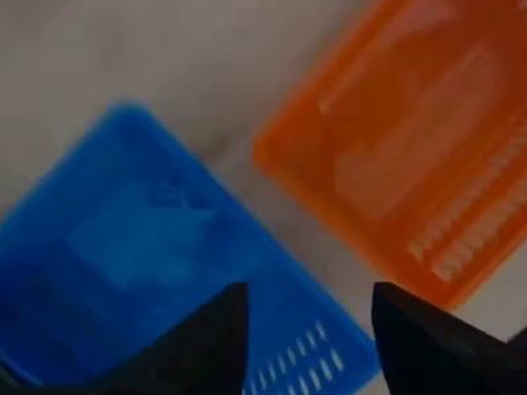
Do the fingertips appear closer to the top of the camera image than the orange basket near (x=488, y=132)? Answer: No.
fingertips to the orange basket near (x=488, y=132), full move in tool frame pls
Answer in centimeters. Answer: Move the gripper 10.1 centimetres to the right, 2.6 centimetres up and 13.3 centimetres forward.
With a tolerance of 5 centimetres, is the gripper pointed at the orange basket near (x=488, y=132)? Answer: No
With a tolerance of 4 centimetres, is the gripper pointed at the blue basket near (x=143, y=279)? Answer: No
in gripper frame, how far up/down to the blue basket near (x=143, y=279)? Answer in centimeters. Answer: The up/down offset of the blue basket near (x=143, y=279) from the tool axis, in the end effector's frame, is 4.7 centimetres down.
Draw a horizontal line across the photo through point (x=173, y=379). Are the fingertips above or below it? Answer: The fingertips appear above point (x=173, y=379) in the photo.
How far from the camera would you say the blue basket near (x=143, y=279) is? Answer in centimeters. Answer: I'd say 22.5 centimetres.
